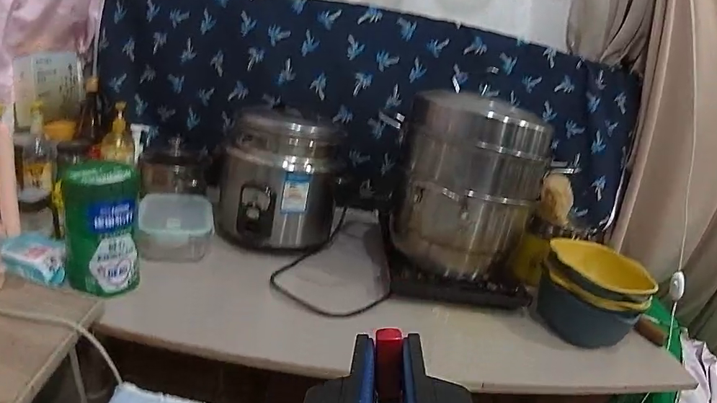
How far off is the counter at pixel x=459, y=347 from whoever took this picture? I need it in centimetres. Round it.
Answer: 68
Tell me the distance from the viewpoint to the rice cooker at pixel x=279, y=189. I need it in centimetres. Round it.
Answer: 79
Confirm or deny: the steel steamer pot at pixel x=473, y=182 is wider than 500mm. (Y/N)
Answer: N
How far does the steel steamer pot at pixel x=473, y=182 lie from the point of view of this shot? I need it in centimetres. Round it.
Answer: 73
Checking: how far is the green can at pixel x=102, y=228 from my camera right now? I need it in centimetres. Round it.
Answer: 53
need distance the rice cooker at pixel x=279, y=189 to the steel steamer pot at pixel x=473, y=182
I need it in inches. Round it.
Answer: 14
